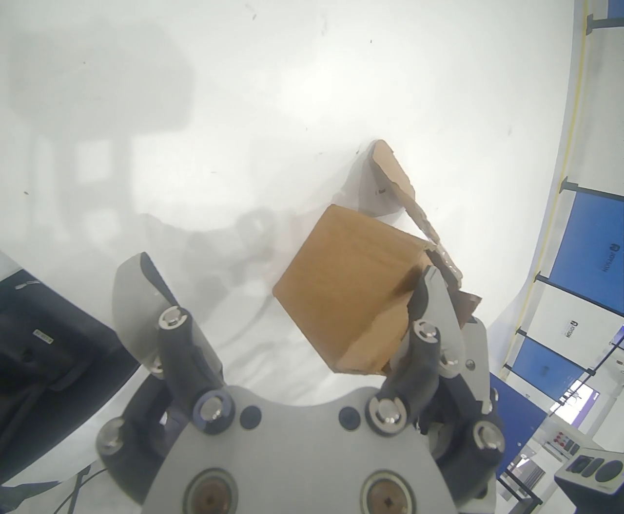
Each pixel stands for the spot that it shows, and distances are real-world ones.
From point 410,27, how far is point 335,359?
8.93 inches

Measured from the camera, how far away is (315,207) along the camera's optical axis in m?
0.173

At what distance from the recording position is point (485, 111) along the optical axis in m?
0.222

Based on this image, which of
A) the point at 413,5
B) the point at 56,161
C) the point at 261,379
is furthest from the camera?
the point at 261,379

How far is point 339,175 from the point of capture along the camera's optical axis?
17.2 centimetres

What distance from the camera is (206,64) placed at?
109 mm

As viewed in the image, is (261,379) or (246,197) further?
(261,379)

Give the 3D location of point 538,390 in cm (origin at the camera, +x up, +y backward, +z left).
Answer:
(-255.6, -405.4, -448.6)

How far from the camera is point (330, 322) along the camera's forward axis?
148 mm

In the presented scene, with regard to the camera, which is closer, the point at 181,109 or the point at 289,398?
the point at 181,109

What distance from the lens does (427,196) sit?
0.757 feet

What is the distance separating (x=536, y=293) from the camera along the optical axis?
320.0 centimetres

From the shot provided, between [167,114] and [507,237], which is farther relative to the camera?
[507,237]

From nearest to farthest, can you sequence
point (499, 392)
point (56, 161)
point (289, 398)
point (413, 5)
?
point (56, 161)
point (413, 5)
point (289, 398)
point (499, 392)

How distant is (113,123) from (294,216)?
0.359ft

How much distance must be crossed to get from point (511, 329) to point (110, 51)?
532.7cm

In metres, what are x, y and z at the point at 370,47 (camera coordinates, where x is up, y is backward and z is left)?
(0.134, -0.143, -0.043)

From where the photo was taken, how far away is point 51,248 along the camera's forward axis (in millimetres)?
109

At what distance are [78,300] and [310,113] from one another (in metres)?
0.173

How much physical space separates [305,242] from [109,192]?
122 mm

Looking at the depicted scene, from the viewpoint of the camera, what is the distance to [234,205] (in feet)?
0.473

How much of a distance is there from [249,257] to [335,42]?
14.3 cm

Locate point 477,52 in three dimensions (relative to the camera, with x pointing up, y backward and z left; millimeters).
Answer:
(179, -186, -152)
